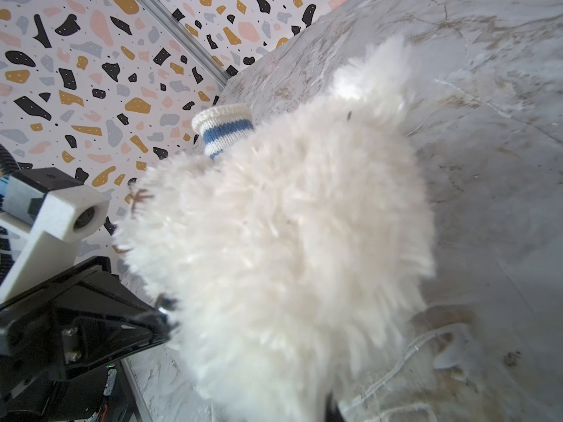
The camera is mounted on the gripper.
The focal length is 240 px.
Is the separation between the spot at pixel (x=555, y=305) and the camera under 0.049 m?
No
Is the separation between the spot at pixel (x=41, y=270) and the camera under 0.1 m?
No
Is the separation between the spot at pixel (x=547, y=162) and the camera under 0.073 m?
No
